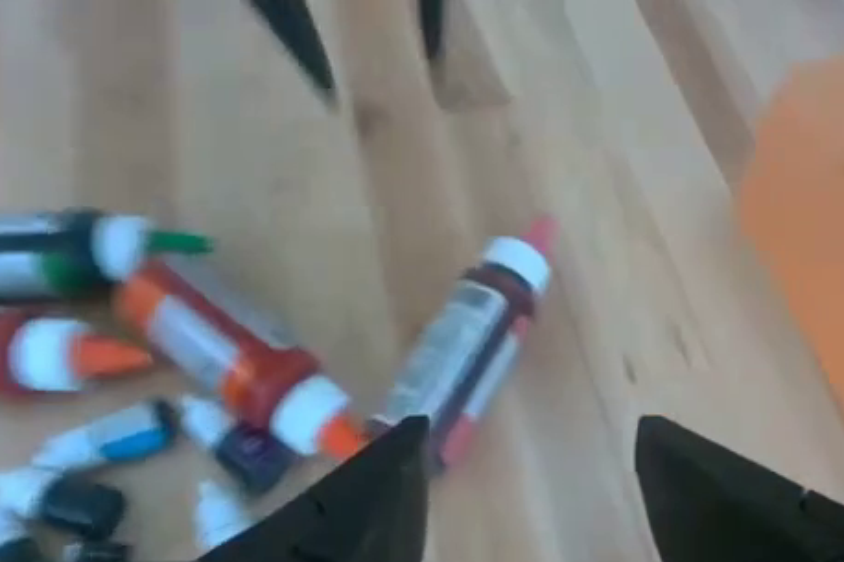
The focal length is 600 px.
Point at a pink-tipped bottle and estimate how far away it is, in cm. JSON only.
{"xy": [474, 347], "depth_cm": 22.1}
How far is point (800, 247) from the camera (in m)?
0.280
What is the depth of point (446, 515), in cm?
22.7
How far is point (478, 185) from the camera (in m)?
0.290
